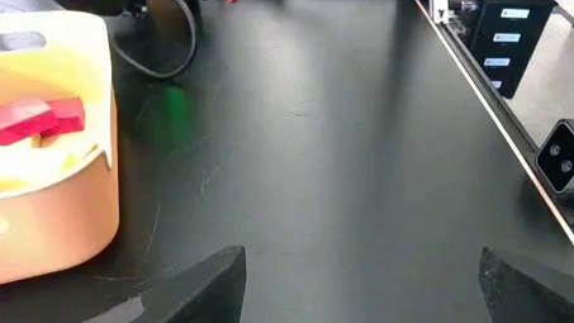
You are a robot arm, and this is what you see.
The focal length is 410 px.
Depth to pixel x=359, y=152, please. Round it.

about 34 cm

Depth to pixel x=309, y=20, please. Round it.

about 53 cm

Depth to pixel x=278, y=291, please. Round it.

about 24 cm

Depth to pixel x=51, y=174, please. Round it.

about 27 cm

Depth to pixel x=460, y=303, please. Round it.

about 24 cm

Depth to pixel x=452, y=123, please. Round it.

about 37 cm

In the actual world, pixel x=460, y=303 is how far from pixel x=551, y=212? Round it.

about 12 cm

